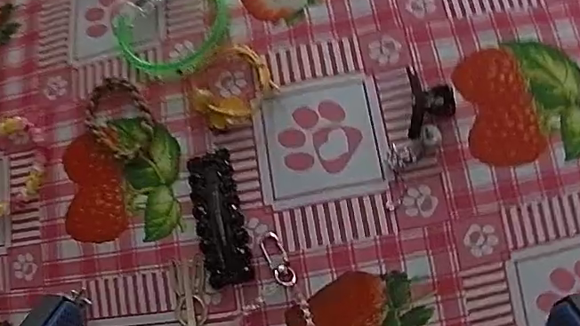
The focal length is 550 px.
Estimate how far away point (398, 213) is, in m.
0.308
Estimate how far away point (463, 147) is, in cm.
31.3
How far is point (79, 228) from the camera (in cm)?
32.8
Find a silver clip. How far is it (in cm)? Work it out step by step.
Pixel: (280, 266)
Edges: (265, 235), (290, 288)
Apparent size = √((290 − 265)² + (288 − 235)²) = 59 px
Real size ≈ 3.4 cm
Distance from the camera = focal length × real size / apparent size = 550 × 3.4 / 59 = 31.7 cm
